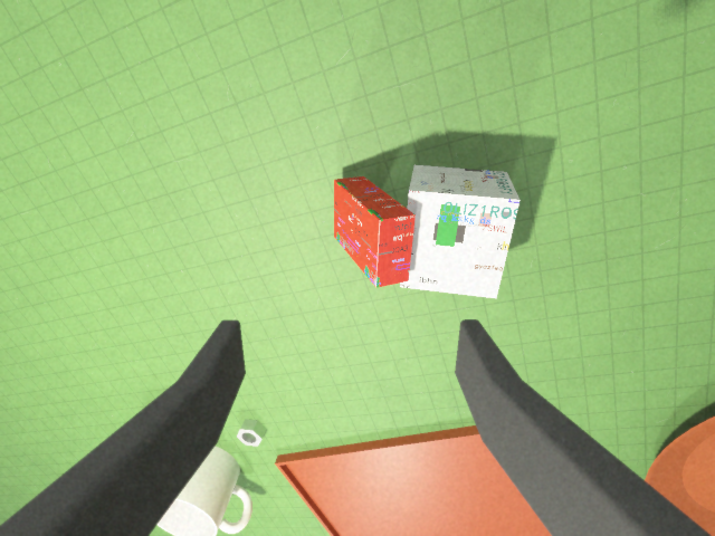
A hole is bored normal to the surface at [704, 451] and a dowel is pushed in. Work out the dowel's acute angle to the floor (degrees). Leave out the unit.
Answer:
90
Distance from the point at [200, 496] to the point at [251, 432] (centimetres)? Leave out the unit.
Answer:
9
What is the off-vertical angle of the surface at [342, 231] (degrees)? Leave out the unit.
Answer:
33
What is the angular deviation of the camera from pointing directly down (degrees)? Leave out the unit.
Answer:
31
